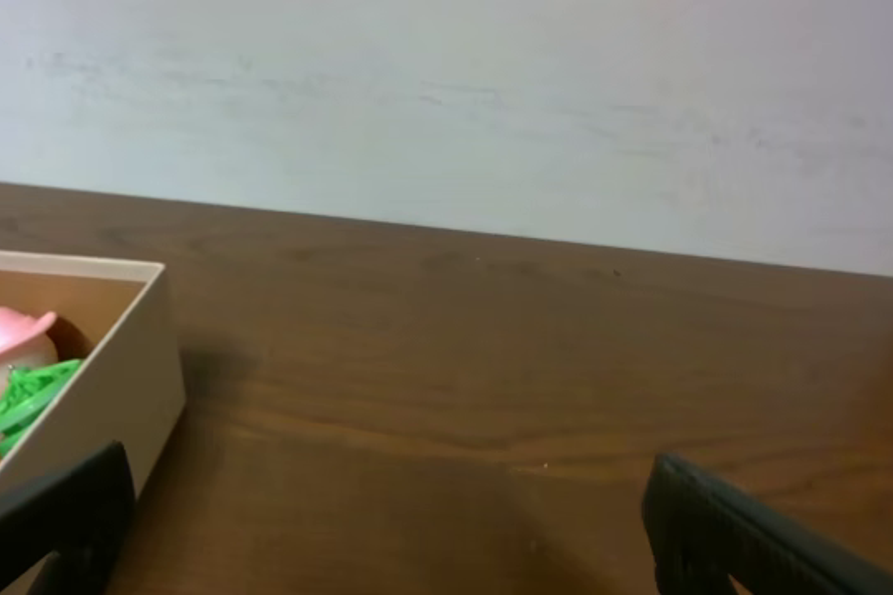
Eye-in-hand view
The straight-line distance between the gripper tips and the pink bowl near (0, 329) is 26.9 centimetres.
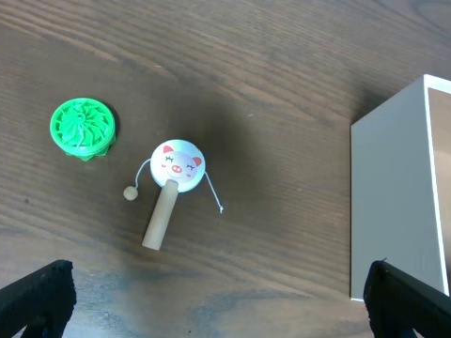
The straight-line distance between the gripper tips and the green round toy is 20.6 centimetres.
